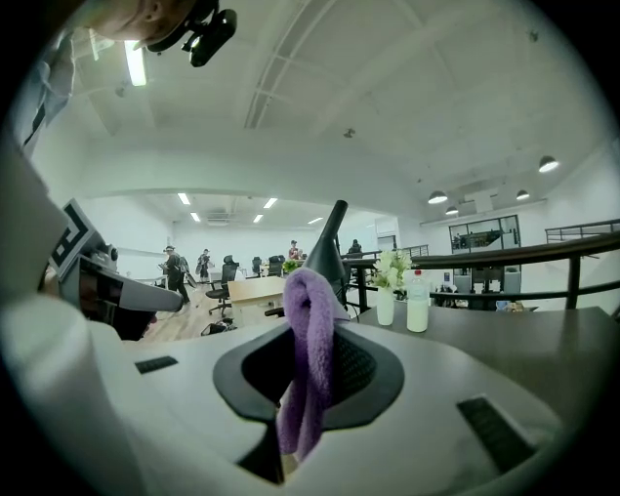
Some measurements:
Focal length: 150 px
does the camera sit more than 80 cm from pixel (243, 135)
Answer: Yes
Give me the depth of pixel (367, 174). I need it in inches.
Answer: About 129.6 in
